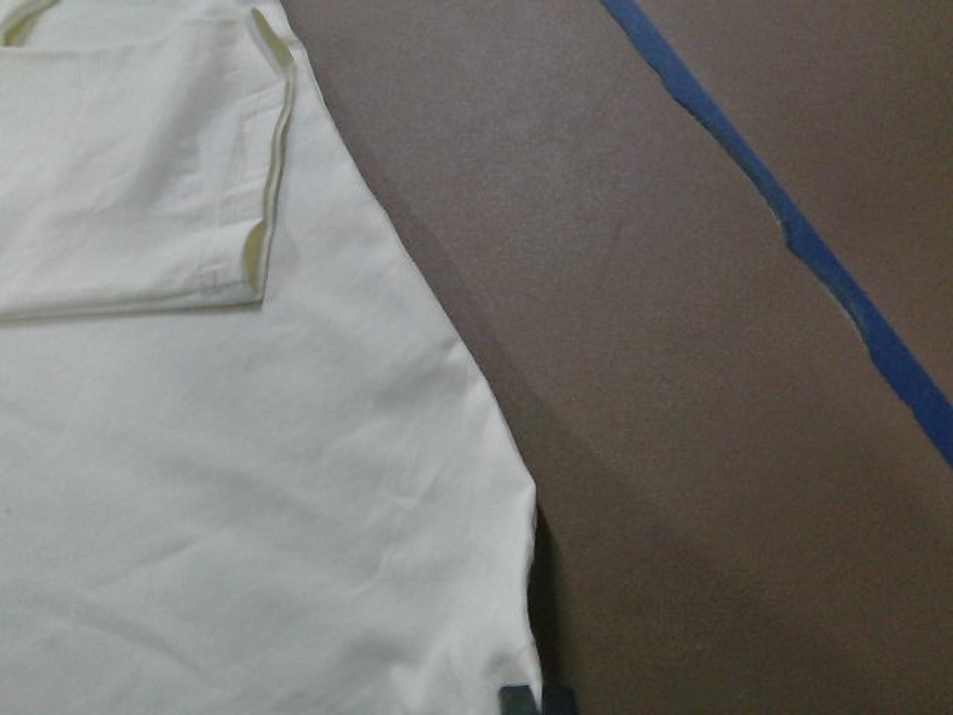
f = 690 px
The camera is 20.9 centimeters above the work surface.
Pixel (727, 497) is 0.0 centimeters above the work surface.
